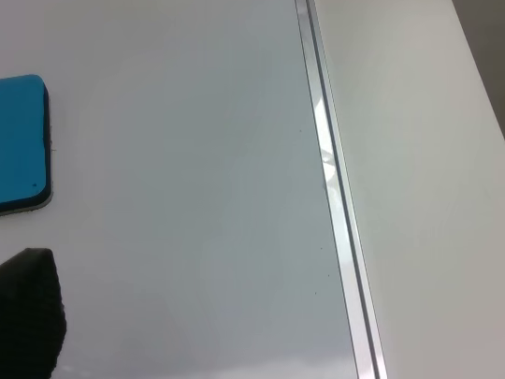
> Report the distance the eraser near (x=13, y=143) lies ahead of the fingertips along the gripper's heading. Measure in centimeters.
28.3
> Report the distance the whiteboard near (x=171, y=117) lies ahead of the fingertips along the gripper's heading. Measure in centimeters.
31.9
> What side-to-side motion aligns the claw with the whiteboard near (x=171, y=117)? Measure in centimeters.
left 8.9
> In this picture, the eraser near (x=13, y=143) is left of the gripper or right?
left
